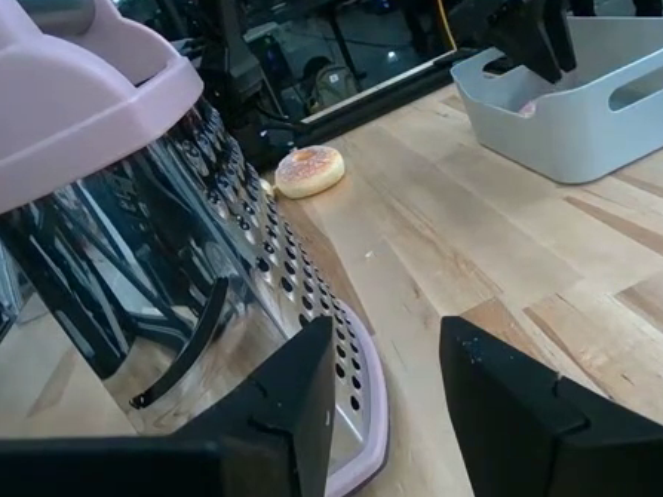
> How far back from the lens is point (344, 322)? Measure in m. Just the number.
0.271
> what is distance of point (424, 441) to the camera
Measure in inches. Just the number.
9.7
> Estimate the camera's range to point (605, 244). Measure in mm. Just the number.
315
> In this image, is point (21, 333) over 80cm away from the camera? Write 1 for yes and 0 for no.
0
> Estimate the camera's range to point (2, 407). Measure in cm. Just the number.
46.3
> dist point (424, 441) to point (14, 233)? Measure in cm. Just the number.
20.5
